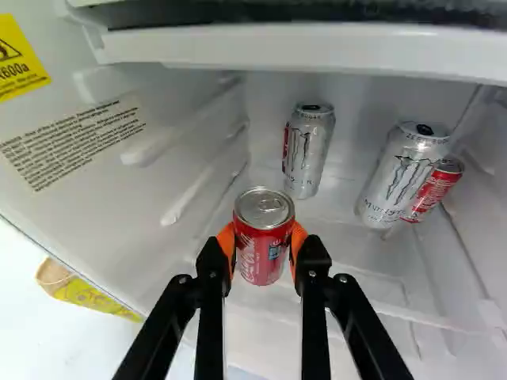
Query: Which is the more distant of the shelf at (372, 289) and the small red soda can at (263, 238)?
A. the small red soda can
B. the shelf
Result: B
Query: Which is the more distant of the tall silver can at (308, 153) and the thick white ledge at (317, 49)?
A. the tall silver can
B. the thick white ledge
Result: A
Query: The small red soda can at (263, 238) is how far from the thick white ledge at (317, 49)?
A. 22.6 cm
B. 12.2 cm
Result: B
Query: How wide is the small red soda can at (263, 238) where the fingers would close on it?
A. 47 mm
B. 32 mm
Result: A
